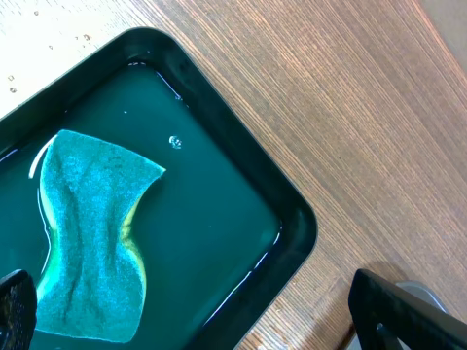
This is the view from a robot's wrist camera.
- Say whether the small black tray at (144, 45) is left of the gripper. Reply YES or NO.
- YES.
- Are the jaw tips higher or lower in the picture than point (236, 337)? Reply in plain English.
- In the picture, the jaw tips appear higher than point (236, 337).
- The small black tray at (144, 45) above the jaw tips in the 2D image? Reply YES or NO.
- YES.
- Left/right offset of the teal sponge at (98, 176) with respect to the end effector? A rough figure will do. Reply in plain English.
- Roughly 0.05 meters to the left for the teal sponge at (98, 176).
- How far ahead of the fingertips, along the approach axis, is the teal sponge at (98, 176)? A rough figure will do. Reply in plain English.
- Looks like 0.09 meters.
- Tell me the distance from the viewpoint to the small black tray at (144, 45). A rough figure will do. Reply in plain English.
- Somewhere near 0.21 meters.
